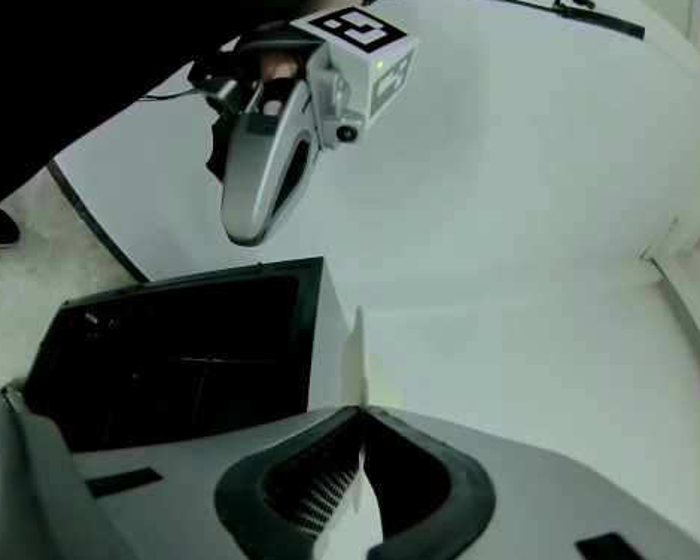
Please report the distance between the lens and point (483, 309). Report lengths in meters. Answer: I'd say 0.810 meters.
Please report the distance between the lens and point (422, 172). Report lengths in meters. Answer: I'd say 0.567 meters.
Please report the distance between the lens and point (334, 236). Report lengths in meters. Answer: I'd say 0.713 meters.
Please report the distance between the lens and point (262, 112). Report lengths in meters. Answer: I'd say 0.111 meters.
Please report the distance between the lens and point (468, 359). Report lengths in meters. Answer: I'd say 0.695 meters.
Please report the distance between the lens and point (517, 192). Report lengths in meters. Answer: I'd say 0.579 meters.
